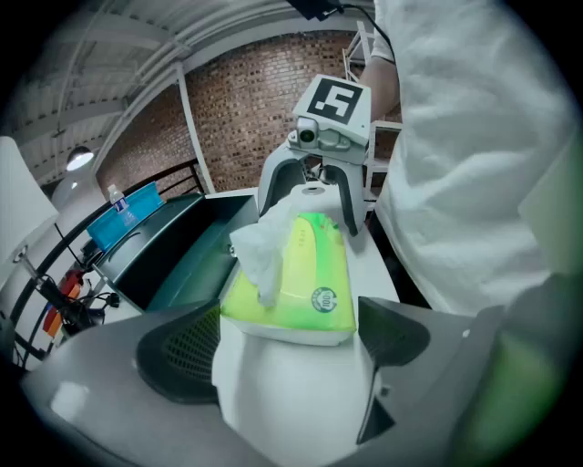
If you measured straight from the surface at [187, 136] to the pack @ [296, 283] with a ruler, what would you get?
~266.0 centimeters.

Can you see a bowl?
No.

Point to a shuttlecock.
This photo doesn't show any shuttlecock.

